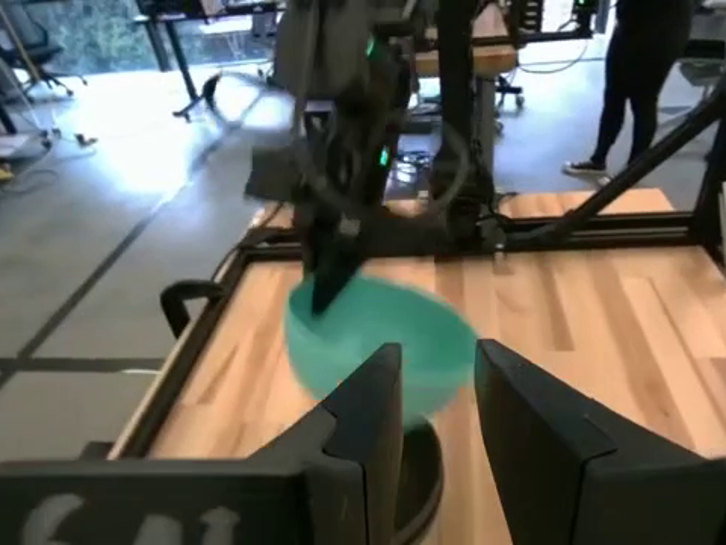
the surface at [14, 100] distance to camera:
4802 mm
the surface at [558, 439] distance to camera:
62 mm
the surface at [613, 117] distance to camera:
2566 mm
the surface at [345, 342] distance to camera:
403 mm
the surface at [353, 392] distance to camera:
79 mm
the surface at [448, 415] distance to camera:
544 mm
